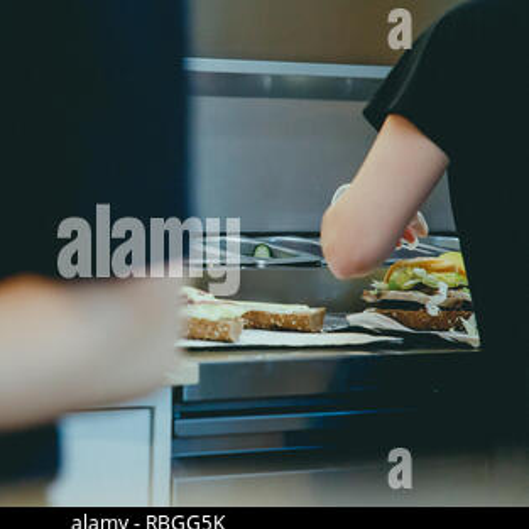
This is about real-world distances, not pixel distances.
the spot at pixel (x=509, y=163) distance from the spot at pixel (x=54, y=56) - 2 feet
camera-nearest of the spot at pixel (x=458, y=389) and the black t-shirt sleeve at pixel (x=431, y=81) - The black t-shirt sleeve at pixel (x=431, y=81)
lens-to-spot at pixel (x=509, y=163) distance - 5 feet
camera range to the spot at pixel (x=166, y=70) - 4 feet
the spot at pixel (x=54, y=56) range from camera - 3 feet
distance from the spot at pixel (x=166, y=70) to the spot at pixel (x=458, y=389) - 3 feet
